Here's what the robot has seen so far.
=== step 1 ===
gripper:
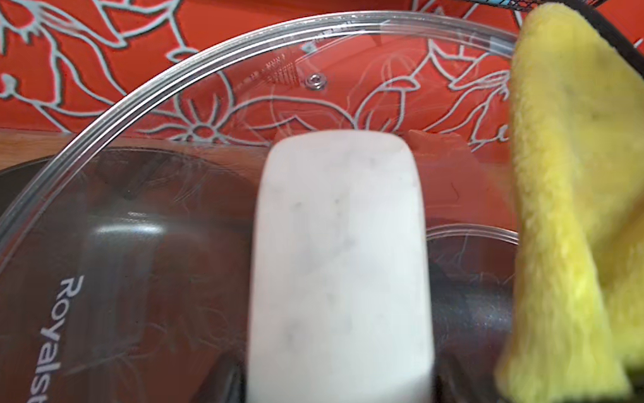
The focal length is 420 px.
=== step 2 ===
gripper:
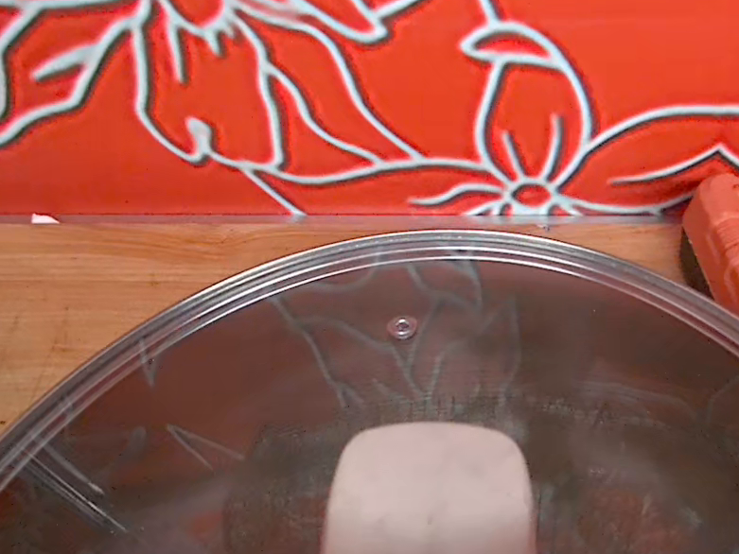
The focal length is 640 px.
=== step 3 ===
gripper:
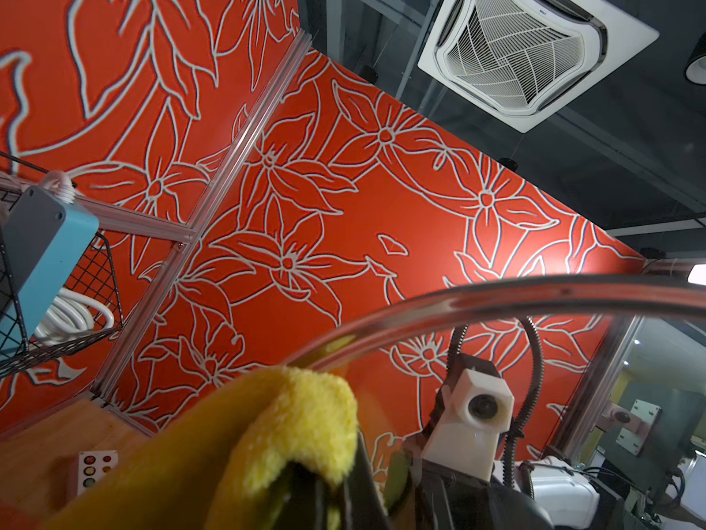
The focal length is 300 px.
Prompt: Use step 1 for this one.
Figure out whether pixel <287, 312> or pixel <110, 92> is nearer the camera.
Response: Pixel <287, 312>

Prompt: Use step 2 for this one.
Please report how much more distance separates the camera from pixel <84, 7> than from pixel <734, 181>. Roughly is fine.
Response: 54 mm

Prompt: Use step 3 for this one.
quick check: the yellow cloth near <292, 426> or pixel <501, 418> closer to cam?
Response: The yellow cloth near <292, 426>

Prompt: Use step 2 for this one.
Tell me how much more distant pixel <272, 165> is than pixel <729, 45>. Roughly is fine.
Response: 96 mm

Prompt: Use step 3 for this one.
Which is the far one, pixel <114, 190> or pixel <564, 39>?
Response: Pixel <564, 39>

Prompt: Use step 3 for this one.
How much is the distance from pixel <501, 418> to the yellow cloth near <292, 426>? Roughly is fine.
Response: 205 mm

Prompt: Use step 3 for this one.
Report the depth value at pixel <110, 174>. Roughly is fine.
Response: 409 mm

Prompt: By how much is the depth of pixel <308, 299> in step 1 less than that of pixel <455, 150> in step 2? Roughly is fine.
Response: 308 mm

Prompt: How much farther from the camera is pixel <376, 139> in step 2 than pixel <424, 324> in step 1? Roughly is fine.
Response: 313 mm

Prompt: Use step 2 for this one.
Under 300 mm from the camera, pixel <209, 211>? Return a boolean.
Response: False

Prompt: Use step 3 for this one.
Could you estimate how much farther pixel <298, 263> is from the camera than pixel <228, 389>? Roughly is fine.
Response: 647 mm

